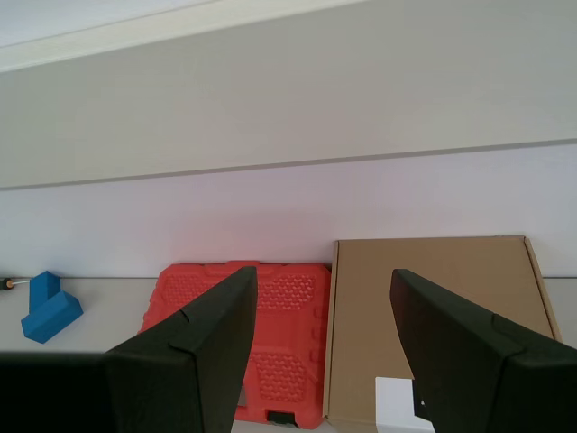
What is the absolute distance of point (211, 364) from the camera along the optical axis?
0.064 m

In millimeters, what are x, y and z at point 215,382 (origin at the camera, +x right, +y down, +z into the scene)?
(-15, 32, 67)

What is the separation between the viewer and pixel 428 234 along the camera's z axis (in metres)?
0.436

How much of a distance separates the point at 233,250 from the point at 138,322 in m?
0.226

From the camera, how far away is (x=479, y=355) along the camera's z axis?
63 mm

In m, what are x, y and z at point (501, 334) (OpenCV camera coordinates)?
(0.038, 0.021, 0.064)

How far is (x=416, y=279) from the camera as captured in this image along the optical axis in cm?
9.5

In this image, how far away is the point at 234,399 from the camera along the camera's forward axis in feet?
0.267

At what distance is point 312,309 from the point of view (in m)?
0.447

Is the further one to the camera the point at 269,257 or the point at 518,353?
the point at 269,257

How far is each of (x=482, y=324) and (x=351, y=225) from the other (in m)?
0.367

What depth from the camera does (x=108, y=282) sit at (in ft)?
2.153

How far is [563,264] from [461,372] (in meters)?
0.505

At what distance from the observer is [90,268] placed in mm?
636

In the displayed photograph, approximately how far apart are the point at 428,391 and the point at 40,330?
0.706 m

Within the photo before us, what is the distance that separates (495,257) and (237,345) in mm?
410

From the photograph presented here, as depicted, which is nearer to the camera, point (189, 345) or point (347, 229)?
point (189, 345)

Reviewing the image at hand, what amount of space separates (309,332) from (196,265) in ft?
0.749

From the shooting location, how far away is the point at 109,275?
0.658 meters

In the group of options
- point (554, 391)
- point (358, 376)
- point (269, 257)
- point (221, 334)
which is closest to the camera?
point (554, 391)

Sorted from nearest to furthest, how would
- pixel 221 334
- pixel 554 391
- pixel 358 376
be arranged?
pixel 554 391 → pixel 221 334 → pixel 358 376

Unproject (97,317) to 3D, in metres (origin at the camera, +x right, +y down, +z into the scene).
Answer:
(-0.347, 0.176, 0.612)
